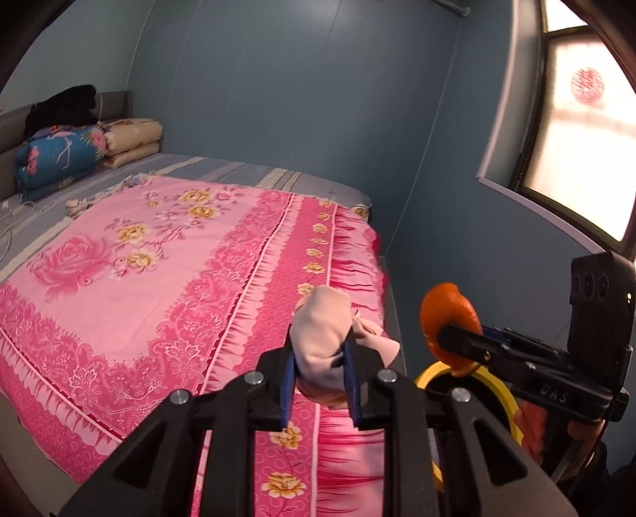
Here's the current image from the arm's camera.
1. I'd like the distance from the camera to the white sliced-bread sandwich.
not in this picture
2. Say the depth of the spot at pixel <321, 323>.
10.1 centimetres
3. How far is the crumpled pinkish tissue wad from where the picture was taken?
9.9 centimetres
